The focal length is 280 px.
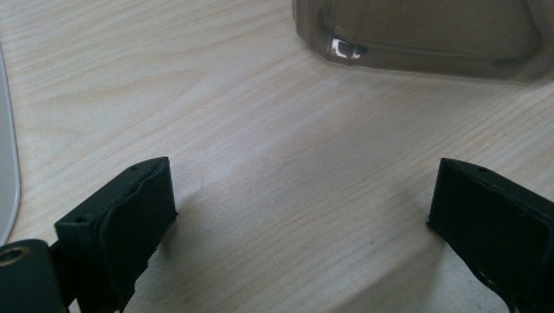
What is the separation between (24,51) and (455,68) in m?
0.207

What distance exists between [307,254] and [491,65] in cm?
12.2

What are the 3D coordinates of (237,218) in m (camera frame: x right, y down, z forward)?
(-0.015, 0.022, 0.103)

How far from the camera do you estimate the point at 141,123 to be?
12.0cm

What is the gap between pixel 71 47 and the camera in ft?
0.456

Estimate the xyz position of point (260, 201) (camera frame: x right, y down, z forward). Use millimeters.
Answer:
(-6, 17, 106)

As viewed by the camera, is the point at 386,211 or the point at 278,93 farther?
the point at 278,93

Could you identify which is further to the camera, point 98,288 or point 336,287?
point 336,287

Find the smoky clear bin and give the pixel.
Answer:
(420, 31)

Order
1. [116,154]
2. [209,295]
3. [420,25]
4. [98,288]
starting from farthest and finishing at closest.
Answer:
[420,25]
[116,154]
[209,295]
[98,288]

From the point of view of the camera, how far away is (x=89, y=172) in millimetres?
111

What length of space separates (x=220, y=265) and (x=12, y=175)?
9.0 centimetres

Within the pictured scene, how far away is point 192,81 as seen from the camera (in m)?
0.129

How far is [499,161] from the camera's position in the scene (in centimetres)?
11.2

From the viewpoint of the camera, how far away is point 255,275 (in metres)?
0.095

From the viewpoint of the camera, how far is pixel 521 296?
0.205ft

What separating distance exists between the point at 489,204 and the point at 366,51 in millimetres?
91

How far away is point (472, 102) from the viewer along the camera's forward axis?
12.4cm
